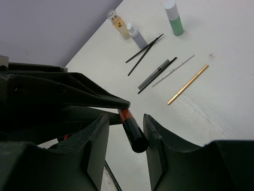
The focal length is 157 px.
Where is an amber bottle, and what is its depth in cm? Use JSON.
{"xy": [117, 24], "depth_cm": 53.6}
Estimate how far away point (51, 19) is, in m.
0.61
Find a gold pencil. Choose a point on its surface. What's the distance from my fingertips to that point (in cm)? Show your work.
Where the fingertips would meet: pixel (125, 116), depth ≈ 14.9 cm
Gold pencil: pixel (188, 84), depth ≈ 43.2 cm
Forward = object depth - fingertip depth = 43.2 - 14.9 = 28.3 cm
Right of the fingertips ≈ 17.3 cm
Down from the fingertips ≈ -5.0 cm
Total distance = √(forward² + right² + down²) = √(28.3² + 17.3² + (-5.0)²) = 33.5 cm
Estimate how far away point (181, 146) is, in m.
0.07
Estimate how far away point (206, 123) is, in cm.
38.3
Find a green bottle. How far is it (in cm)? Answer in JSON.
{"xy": [174, 20], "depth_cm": 43.7}
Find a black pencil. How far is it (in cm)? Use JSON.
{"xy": [157, 75], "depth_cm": 49.0}
